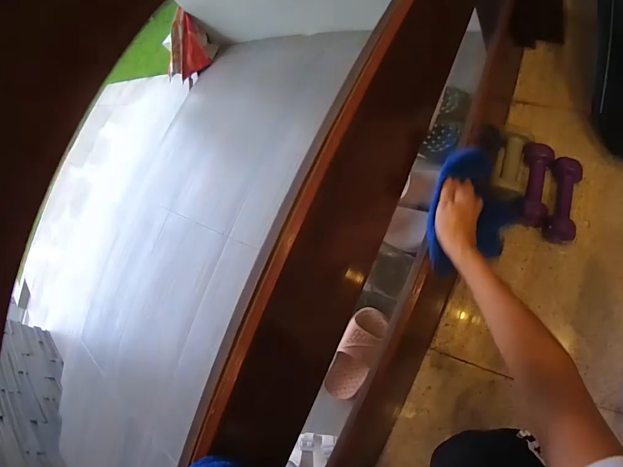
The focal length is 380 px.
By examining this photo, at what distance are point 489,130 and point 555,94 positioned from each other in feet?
0.846

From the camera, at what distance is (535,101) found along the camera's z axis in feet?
2.337

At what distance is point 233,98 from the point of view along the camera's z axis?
147.5cm

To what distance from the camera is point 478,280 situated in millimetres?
413

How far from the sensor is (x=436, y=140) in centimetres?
89.5

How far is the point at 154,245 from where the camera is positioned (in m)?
1.473

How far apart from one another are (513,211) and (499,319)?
1.132ft

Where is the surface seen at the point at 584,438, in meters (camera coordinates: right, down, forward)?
(0.217, 0.174, 0.212)

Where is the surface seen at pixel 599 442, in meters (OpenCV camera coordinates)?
(0.231, 0.179, 0.205)

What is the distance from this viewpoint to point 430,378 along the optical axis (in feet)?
2.166

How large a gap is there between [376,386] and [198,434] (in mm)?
339

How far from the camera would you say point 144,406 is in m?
1.217

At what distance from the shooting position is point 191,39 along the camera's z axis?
1.653 m

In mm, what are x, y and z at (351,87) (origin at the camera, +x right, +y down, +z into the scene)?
(33, -126, 307)

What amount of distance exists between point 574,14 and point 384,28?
0.822 meters

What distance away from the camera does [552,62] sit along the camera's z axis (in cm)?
72.4
